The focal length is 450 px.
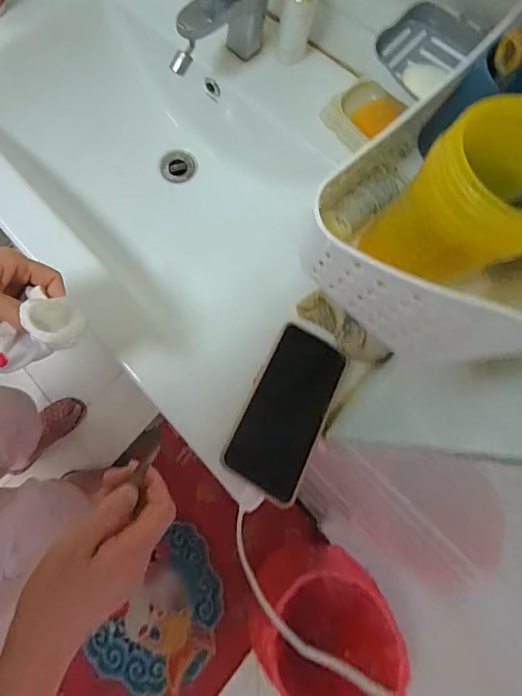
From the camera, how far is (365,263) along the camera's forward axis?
0.876 ft

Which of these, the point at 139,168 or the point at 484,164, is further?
the point at 139,168

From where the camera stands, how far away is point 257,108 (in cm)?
63.5

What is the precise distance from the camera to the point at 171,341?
526mm

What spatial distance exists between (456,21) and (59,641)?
0.64 meters

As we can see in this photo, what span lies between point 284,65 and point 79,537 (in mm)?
608

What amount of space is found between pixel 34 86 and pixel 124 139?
0.17 meters

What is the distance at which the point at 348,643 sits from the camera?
41.87 inches

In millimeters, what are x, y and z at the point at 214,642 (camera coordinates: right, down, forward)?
(-126, 576, 1179)

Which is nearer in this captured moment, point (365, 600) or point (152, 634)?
point (365, 600)

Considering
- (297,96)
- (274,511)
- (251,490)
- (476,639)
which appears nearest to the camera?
(251,490)

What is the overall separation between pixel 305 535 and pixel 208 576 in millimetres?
248

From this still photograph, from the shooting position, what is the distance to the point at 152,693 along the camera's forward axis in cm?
115.9

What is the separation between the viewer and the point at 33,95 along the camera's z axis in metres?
0.58

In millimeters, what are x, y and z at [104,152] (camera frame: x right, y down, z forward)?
(-264, -330, 675)

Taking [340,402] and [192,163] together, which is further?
[192,163]

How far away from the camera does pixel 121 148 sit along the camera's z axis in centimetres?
68.2

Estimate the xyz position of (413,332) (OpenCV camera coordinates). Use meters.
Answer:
(0.086, -0.017, 0.300)

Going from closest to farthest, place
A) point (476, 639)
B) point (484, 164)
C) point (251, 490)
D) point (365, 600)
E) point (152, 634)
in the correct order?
point (484, 164)
point (251, 490)
point (365, 600)
point (152, 634)
point (476, 639)

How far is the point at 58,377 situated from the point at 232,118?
0.84 m

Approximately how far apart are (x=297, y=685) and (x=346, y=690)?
81mm

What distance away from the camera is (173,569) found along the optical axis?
3.917 feet

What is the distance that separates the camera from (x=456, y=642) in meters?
1.64
